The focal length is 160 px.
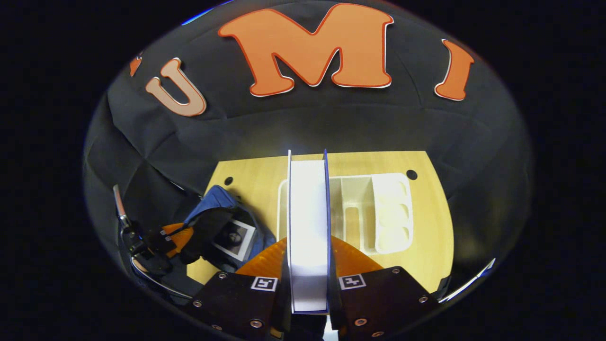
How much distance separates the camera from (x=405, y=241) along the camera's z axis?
280 mm

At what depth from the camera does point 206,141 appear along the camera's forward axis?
1.785 feet

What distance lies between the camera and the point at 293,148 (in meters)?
0.614

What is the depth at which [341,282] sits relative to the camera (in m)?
0.060

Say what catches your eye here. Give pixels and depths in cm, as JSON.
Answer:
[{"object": "schoolbag", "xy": [213, 201], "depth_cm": 49.4}, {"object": "white bookshelf", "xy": [378, 213], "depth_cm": 32.7}]

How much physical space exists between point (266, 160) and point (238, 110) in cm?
35.0

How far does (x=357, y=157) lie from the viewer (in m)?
0.625

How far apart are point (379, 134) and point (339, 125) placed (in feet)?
0.526

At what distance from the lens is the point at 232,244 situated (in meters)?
0.445

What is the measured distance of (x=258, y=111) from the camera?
0.420 m

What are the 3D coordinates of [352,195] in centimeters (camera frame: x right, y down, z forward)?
(15.4, 7.6, 45.8)

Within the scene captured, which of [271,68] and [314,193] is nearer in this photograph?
[314,193]

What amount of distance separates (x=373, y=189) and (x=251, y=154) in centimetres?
57.7

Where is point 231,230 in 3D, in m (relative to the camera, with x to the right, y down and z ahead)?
(-0.264, 0.234, 0.476)

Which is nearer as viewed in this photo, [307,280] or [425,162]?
[307,280]

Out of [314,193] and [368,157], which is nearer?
[314,193]

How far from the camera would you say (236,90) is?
34.0cm

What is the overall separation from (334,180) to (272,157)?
1.413 ft
